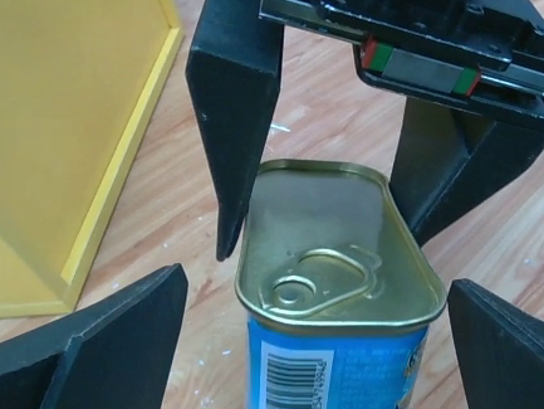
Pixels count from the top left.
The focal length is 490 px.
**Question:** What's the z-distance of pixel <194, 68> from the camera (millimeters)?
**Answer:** Seen from the camera, pixel <194, 68> lies at a depth of 120 millimeters.

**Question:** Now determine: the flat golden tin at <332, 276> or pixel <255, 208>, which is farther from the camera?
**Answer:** Out of the flat golden tin at <332, 276> and pixel <255, 208>, the one further from the camera is pixel <255, 208>.

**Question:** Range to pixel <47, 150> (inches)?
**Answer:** The estimated depth of pixel <47, 150> from the camera is 12.2 inches.

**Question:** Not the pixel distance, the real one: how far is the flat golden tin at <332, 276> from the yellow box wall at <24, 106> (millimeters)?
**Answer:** The flat golden tin at <332, 276> and the yellow box wall at <24, 106> sit about 240 millimeters from each other.

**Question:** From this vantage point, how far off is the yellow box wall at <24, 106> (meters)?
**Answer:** The distance from the camera to the yellow box wall at <24, 106> is 0.295 meters.

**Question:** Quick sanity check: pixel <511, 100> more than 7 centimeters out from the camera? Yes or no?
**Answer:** Yes.

